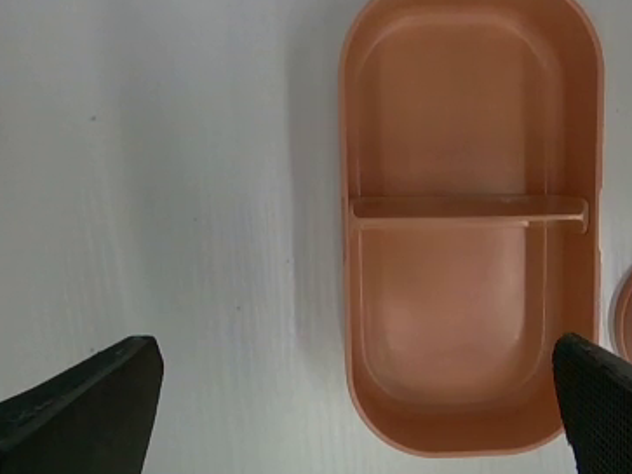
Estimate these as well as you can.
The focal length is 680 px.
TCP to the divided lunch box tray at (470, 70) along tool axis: 7 in
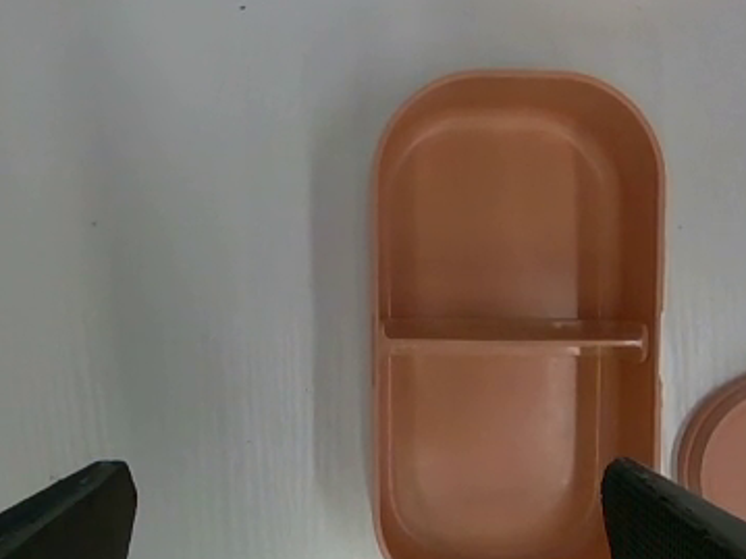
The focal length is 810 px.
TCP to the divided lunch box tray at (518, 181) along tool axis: 7 in
